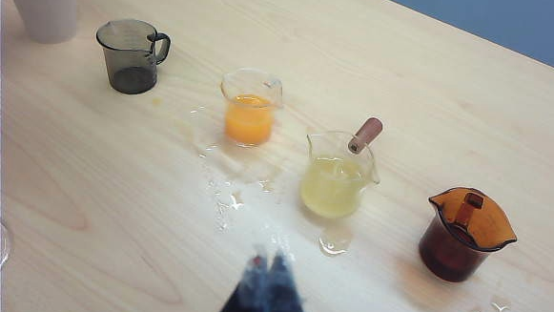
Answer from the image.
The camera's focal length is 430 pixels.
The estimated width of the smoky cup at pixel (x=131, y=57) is 0.072 m.
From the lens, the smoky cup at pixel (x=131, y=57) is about 0.448 m away.
